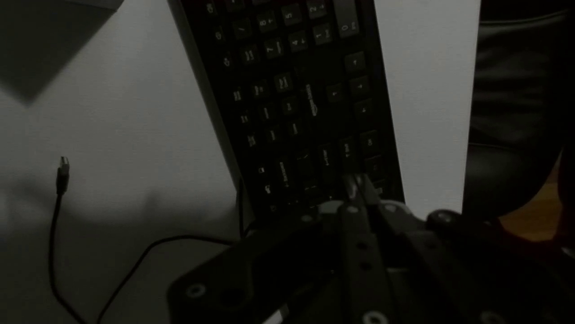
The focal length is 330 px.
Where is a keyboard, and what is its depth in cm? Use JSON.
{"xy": [290, 51], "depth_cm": 25.3}
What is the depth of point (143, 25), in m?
0.264
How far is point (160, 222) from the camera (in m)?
0.334
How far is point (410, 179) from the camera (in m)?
0.315
